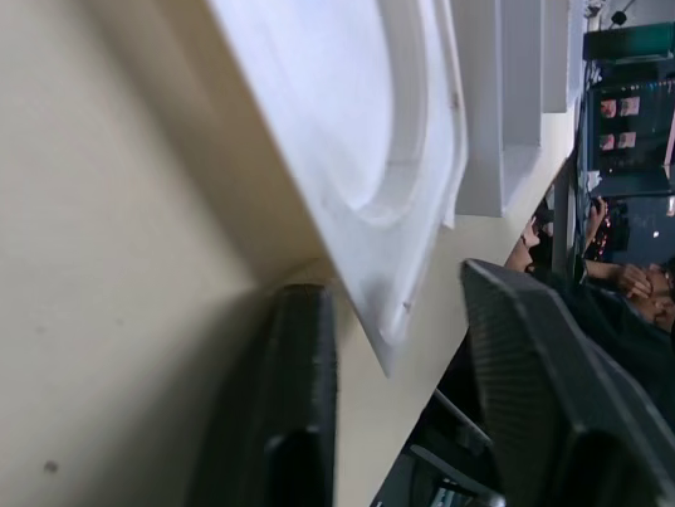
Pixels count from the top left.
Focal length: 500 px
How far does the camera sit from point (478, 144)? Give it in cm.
Around 16.7 cm.
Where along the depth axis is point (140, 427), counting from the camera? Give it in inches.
Around 2.9 in.
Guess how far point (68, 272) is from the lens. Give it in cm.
Around 6.3 cm.
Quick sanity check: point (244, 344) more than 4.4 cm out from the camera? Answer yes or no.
Yes.
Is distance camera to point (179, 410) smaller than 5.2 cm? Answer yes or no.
No.
